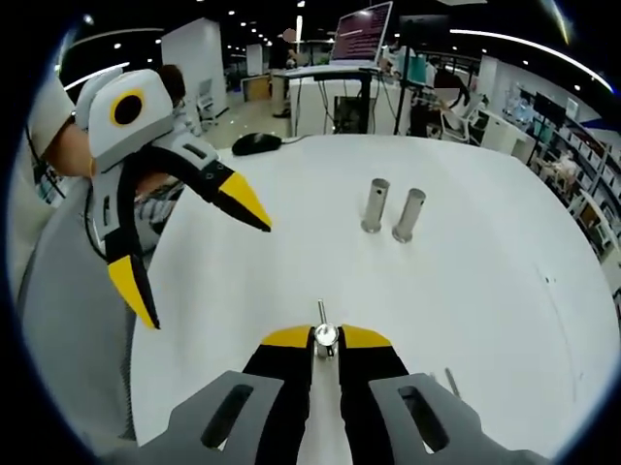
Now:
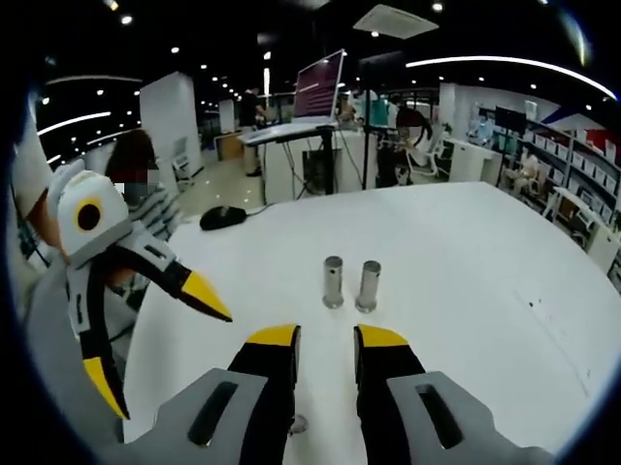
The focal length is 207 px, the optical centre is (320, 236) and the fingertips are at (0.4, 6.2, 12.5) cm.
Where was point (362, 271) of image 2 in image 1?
[406, 198]
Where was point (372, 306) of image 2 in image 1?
[408, 238]
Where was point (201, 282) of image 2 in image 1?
[243, 183]
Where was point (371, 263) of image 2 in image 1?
[416, 191]
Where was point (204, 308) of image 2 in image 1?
[241, 214]
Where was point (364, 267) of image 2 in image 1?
[409, 194]
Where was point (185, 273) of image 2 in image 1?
[226, 173]
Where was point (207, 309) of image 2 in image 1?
[244, 215]
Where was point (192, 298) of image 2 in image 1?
[229, 200]
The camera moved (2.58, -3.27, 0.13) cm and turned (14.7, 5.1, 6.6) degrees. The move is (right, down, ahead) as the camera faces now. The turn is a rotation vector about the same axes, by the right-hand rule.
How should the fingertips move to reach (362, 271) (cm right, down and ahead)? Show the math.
Match in image 1: (406, 198)
Lens distortion: too large to triangulate
Estimated depth ≈ 20.9 cm
Right of the camera = (x − centre x) × depth ÷ focal length = (362 − 320) × 20.9 ÷ 207 = 4.2 cm
Down from the camera = (y − centre y) × depth ÷ focal length = (271 − 236) × 20.9 ÷ 207 = 3.5 cm
Offset = (right, down, depth) − fingertips = (4.2, 3.5, 20.9) − (0.4, 6.2, 12.5) = (3.8, -2.7, 8.4) cm
Would the fingertips close on that exact spot? no
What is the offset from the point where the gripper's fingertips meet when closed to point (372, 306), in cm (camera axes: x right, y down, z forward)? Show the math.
Match in image 1: (408, 238)
Lens distortion: too large to triangulate
Estimated depth ≈ 22.6 cm
Right of the camera ≈ 6.0 cm
Down from the camera ≈ 8.2 cm
Offset = (right, down, depth) − fingertips = (6.0, 8.2, 22.6) − (0.4, 6.2, 12.5) = (5.6, 2.0, 10.1) cm
Would the fingertips close on that exact spot? no
